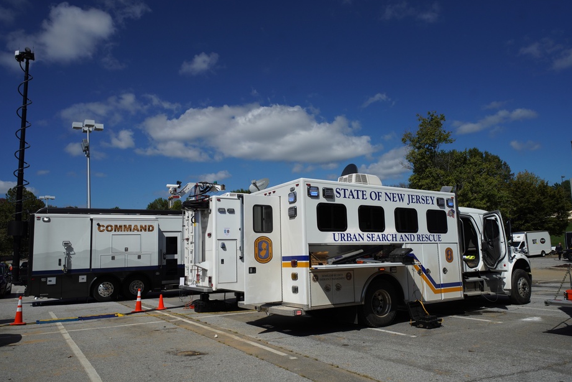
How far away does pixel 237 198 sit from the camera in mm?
9772

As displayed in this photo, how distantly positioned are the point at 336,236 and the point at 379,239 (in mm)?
1148

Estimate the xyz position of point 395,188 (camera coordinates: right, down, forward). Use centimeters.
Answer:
(246, -6, 981)

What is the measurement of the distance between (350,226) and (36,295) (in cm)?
1109

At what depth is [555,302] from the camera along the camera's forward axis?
24.7ft

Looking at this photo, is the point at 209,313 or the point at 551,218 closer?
the point at 209,313

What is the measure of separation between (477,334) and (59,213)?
44.4ft

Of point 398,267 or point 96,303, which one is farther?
point 96,303

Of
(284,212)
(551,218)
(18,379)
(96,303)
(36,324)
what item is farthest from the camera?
(551,218)

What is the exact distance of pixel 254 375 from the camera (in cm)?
578

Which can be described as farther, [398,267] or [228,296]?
[228,296]

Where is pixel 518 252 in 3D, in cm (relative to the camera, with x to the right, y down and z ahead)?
(639, 170, 1191)

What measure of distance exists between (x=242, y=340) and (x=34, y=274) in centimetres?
950

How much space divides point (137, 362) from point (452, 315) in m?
7.49

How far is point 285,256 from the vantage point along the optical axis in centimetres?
881

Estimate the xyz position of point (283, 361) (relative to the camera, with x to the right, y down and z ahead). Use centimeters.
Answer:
(-4, 254, 648)

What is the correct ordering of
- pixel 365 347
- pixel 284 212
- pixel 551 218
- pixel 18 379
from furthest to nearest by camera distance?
pixel 551 218
pixel 284 212
pixel 365 347
pixel 18 379

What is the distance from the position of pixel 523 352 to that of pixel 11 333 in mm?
9939

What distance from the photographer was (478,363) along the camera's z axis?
615cm

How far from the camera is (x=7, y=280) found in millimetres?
19357

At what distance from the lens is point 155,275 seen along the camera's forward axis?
53.1ft

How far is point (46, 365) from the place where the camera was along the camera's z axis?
21.6 ft

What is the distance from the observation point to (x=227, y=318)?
10.8m
